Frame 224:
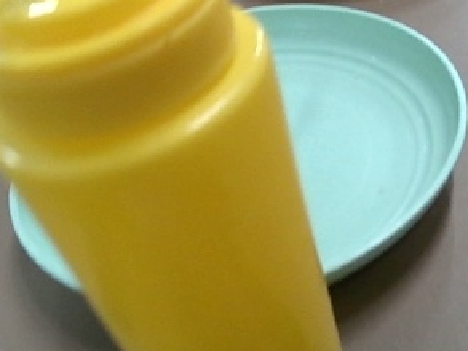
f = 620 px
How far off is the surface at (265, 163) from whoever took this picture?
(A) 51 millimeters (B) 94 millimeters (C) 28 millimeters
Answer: (B)
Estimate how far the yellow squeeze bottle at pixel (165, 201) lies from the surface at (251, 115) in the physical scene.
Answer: 17 millimeters
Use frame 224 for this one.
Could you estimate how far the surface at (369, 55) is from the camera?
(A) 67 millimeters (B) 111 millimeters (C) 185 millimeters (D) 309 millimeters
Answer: (D)
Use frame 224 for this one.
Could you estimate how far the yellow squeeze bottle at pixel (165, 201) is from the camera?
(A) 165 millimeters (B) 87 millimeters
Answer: (B)
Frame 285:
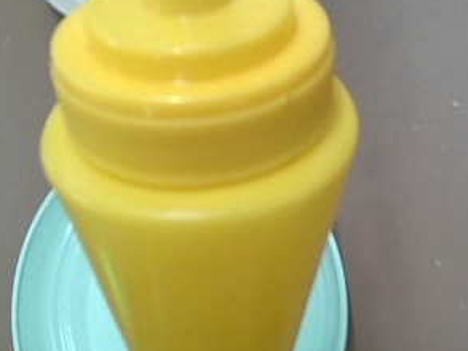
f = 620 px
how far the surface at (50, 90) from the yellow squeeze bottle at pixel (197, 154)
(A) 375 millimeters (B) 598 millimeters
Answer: (A)
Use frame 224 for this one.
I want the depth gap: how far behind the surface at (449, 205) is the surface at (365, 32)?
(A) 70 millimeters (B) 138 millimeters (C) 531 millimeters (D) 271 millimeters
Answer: (A)
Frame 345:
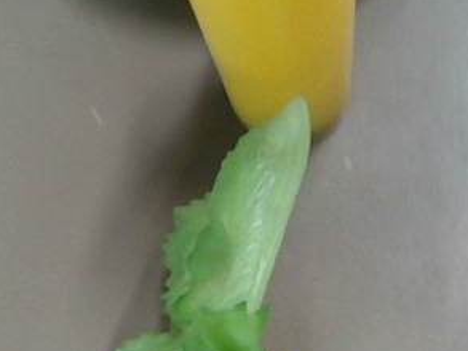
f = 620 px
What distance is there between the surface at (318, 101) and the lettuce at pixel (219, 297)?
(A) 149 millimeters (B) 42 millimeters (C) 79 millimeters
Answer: (C)
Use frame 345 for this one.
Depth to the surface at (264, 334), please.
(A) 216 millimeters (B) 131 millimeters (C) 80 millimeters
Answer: (A)
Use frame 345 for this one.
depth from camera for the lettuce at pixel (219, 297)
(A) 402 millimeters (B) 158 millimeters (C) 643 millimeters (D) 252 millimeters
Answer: (B)
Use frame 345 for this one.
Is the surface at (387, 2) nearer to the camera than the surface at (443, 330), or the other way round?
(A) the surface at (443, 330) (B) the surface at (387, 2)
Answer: (A)
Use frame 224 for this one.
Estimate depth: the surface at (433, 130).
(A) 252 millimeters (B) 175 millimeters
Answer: (A)
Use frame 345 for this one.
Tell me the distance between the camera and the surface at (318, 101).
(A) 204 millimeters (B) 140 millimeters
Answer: (A)
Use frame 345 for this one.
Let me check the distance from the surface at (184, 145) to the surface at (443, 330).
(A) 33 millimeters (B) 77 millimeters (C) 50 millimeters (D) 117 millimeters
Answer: (D)
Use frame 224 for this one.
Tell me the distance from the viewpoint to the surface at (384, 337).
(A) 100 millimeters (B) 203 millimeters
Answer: (B)
